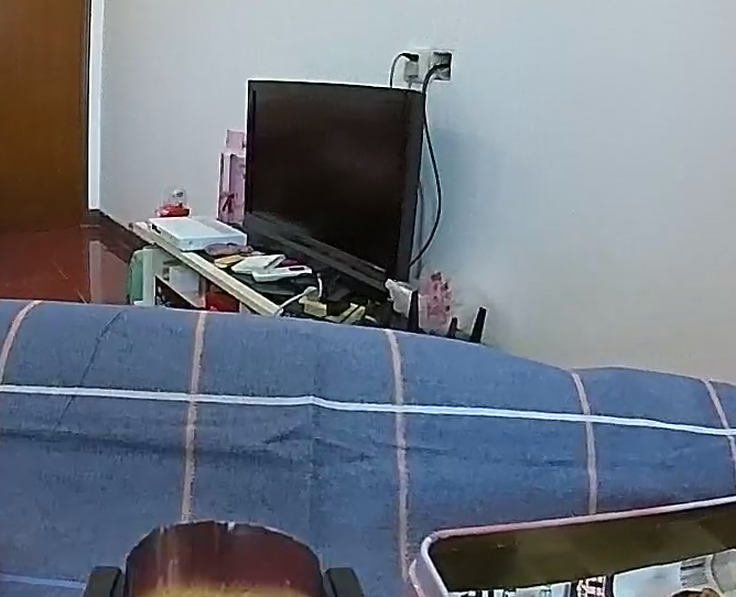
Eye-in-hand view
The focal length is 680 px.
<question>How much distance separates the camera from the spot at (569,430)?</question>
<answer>The spot at (569,430) sits about 29.8 cm away.</answer>
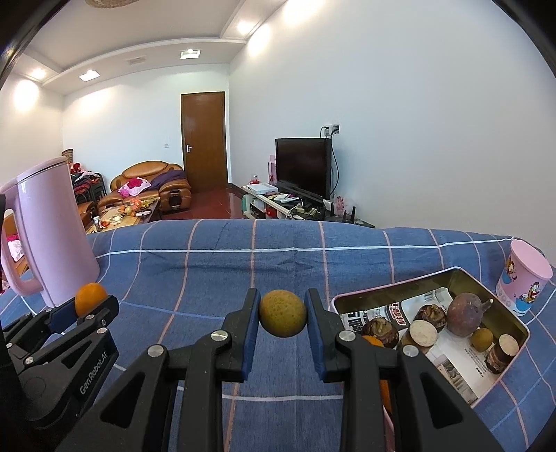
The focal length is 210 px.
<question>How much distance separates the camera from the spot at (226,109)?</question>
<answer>The spot at (226,109) sits about 363.6 cm away.</answer>
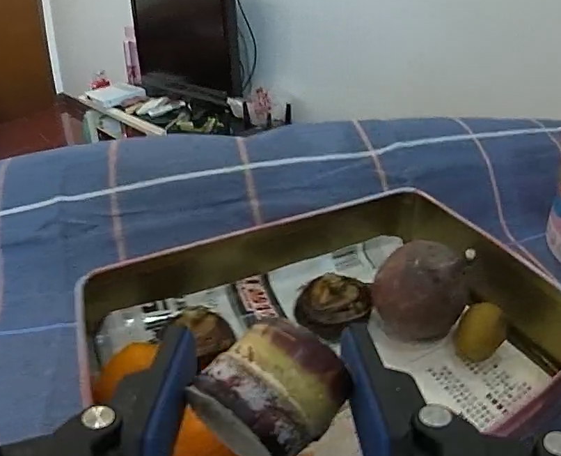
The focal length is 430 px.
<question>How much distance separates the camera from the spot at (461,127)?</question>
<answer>The spot at (461,127) sits about 31.3 cm away.</answer>
